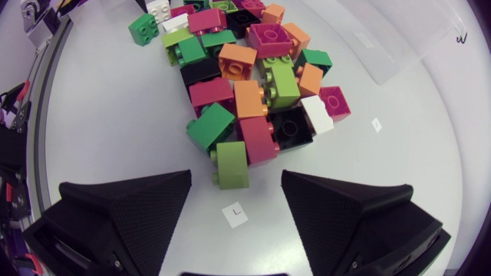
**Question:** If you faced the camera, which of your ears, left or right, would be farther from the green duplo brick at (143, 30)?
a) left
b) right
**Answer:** a)

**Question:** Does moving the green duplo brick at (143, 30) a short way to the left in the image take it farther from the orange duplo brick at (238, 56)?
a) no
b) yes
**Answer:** b)

